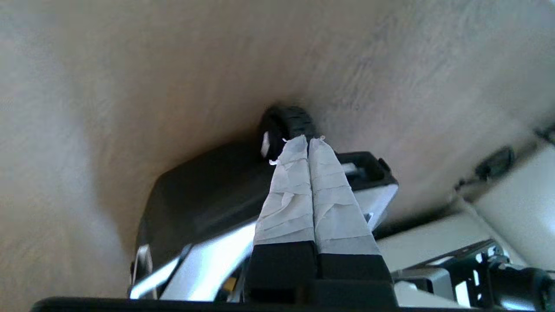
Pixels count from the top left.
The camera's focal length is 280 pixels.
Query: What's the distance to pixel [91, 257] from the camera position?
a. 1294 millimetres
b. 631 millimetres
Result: b
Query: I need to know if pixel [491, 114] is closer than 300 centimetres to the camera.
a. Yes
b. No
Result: a
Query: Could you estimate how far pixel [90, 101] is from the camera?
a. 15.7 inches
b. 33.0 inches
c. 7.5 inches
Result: a
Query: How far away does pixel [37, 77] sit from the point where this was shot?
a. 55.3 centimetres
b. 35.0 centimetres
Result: b
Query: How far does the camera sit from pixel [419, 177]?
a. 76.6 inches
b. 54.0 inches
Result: b
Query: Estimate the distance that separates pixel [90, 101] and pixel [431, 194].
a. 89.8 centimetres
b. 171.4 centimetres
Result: b
